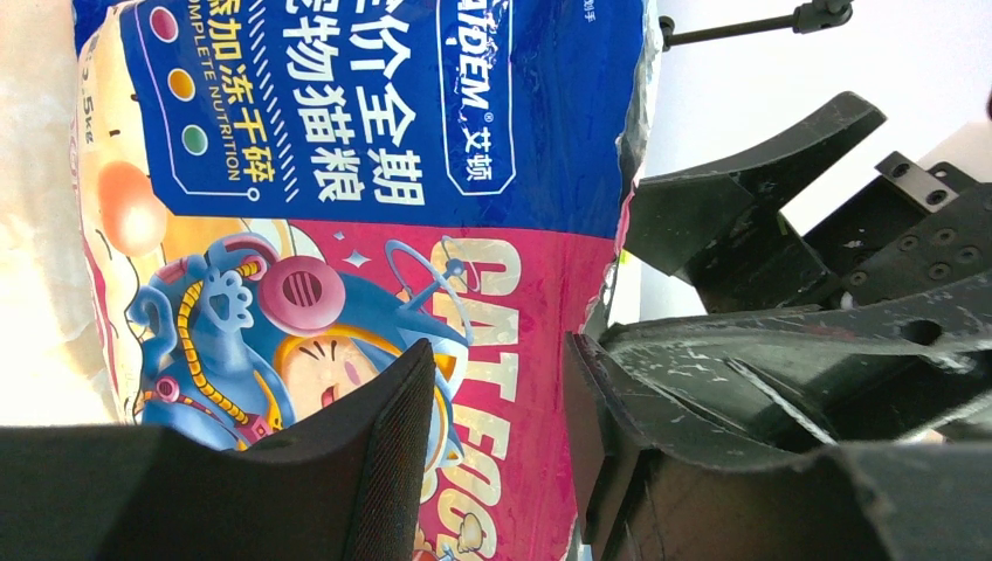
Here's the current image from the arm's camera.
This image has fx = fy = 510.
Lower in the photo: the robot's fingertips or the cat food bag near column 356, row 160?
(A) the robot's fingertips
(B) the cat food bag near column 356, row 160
(A) the robot's fingertips
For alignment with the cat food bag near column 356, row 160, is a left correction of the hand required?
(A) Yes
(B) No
(A) Yes
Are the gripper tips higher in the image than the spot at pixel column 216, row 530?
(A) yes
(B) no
(A) yes
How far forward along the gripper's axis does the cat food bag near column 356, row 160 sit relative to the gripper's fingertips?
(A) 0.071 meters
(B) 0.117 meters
(A) 0.071 meters
